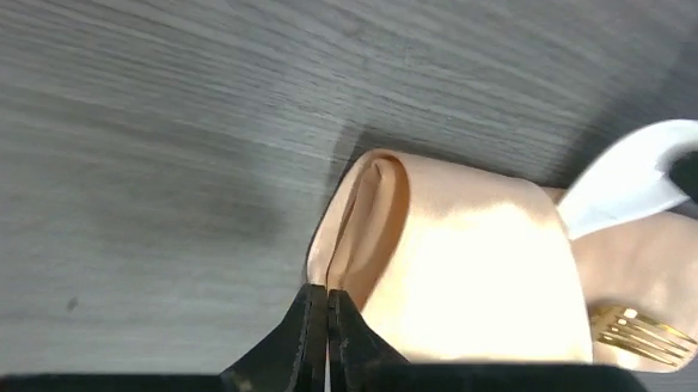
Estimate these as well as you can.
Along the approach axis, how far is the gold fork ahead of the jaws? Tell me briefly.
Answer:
Something like 4.2 cm.
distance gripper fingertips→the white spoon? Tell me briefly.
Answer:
Looks like 14.4 cm.
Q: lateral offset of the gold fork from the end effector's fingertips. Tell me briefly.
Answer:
Around 15.9 cm to the right.
